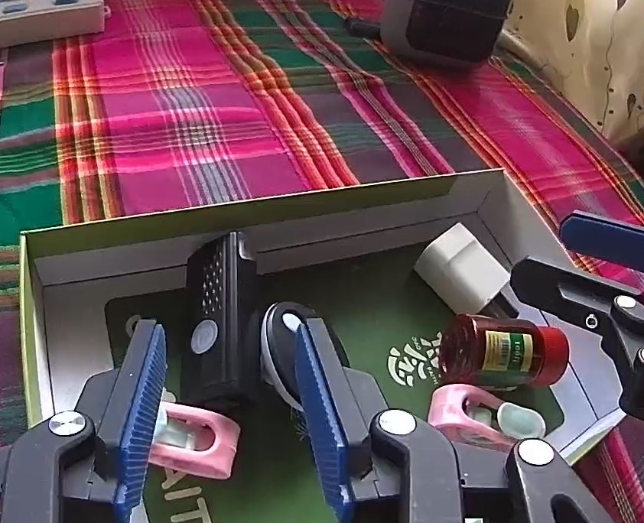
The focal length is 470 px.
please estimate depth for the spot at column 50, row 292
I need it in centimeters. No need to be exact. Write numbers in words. seventeen centimetres
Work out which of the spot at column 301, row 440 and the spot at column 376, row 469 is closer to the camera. the spot at column 376, row 469
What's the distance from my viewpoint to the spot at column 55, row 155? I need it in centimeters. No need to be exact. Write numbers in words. twenty-two centimetres
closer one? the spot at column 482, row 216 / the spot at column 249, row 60 the spot at column 482, row 216
